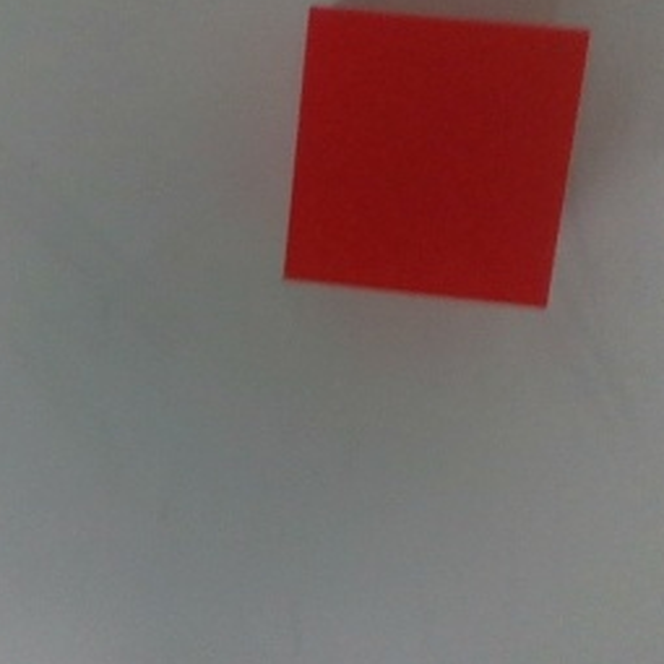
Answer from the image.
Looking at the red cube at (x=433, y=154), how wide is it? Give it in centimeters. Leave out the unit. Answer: 4.7
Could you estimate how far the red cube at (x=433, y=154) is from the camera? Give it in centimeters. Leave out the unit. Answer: 20.4
